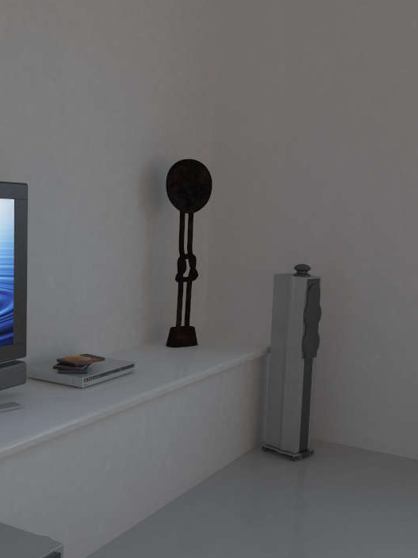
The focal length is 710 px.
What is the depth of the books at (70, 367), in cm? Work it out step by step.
Edge pixels: (53, 366), (88, 367)
Actual span ≈ 17.2 cm
Apparent span = √((88 − 53)² + (367 − 366)²) = 35 px
Distance from the camera = focal length × actual span / apparent span = 710 × 17.2 / 35 = 348.9 cm
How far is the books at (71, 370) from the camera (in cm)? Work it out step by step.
Edge pixels: (57, 371), (88, 370)
Actual span ≈ 14.8 cm
Apparent span = √((88 − 57)² + (371 − 370)²) = 31 px
Distance from the camera = focal length × actual span / apparent span = 710 × 14.8 / 31 = 339.0 cm
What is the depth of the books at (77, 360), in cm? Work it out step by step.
Edge pixels: (58, 364), (102, 356)
Actual span ≈ 21.9 cm
Apparent span = √((102 − 58)² + (364 − 356)²) = 45 px
Distance from the camera = focal length × actual span / apparent span = 710 × 21.9 / 45 = 345.5 cm
